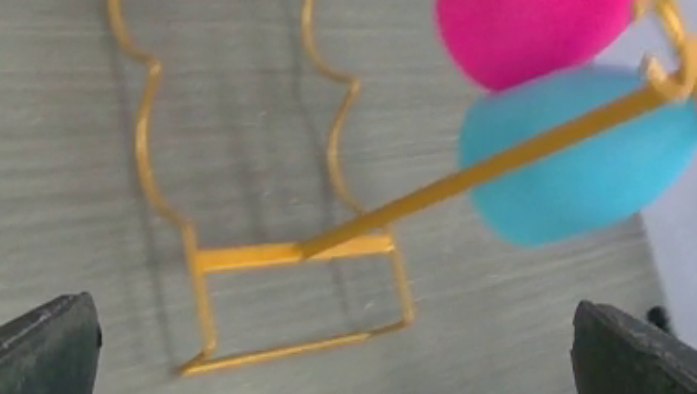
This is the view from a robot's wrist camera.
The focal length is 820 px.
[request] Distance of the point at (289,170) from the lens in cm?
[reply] 56.8 cm
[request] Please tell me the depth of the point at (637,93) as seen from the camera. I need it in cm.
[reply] 30.9 cm
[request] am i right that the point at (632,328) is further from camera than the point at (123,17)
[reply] No
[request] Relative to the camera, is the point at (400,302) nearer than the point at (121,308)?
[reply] No
